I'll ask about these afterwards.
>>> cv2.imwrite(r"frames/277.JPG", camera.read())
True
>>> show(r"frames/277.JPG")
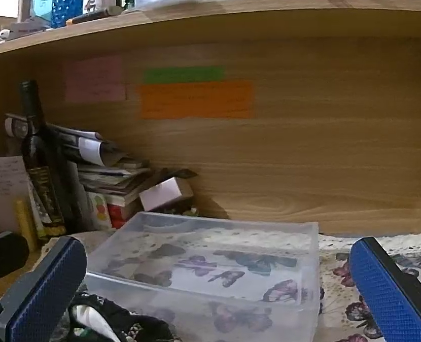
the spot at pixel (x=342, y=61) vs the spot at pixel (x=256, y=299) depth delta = 0.09 m.
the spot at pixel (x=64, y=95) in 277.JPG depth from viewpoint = 0.60 m.
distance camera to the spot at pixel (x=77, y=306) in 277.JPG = 0.27 m.
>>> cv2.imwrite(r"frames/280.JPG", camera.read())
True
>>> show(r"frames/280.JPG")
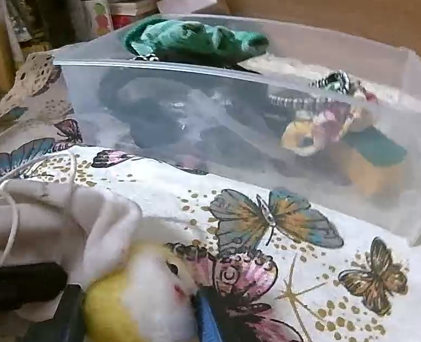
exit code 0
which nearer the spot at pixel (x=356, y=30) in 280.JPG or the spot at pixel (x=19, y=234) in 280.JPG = The spot at pixel (x=19, y=234) in 280.JPG.
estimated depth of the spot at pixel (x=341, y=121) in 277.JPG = 0.48 m.
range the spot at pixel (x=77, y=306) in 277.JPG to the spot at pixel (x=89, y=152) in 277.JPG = 0.27 m.
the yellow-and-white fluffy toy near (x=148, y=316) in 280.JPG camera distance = 0.10 m.
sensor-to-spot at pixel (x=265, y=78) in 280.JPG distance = 0.17 m.
